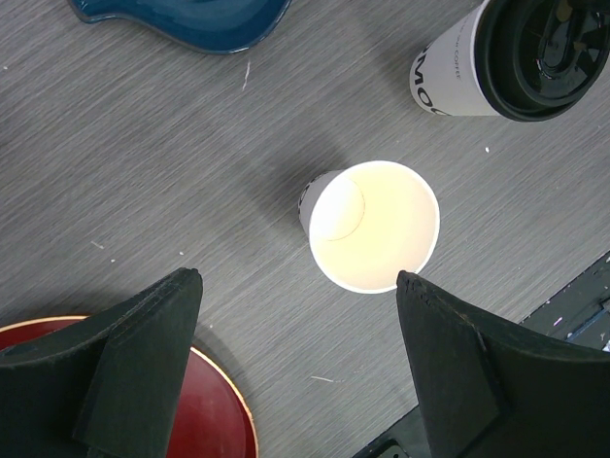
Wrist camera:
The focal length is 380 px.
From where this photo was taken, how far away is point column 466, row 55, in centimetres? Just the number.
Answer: 24.1
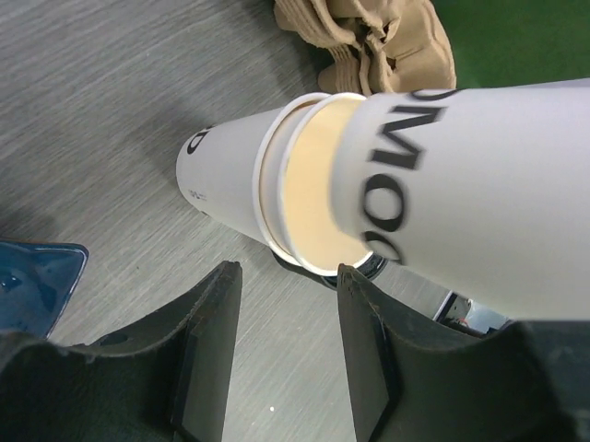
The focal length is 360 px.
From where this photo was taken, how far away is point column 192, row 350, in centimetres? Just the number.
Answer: 7.7
